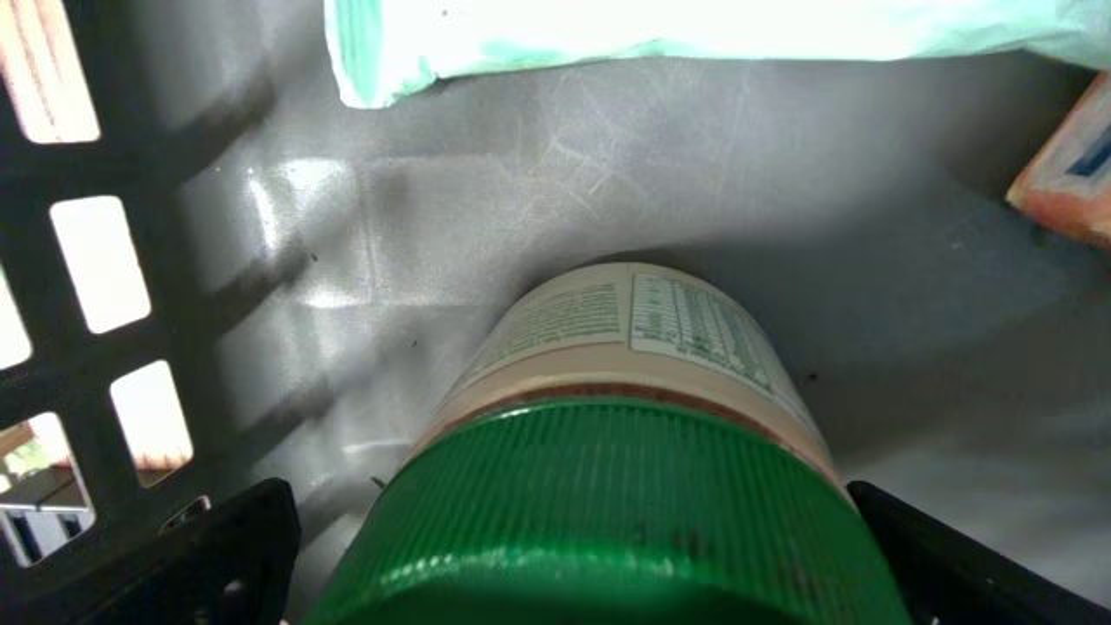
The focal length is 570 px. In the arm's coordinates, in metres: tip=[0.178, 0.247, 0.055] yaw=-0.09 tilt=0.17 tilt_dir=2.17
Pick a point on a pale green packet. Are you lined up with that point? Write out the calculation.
Pale green packet: pixel (403, 42)
Where the gripper would land: (573, 407)
Error right in the image ~ -0.028 m
Error up in the image ~ 0.076 m
Image right, in the arm's axes = (cos(yaw), sin(yaw)) = (cos(-0.09), sin(-0.09)) = (0.996, -0.090)
Image up, in the arm's axes = (-sin(yaw), cos(yaw)) = (0.090, 0.996)
Move = error right * image right + error up * image up = -0.028 * (0.996, -0.090) + 0.076 * (0.090, 0.996) = (-0.021, 0.078) m
New position = tip + move = (0.178, 0.247) + (-0.021, 0.078) = (0.157, 0.325) m
Length of the move = sqrt((-0.021)**2 + 0.078**2) = 0.081 m
Lined up (within 0.02 m)? 0.081 >= 0.02, so no
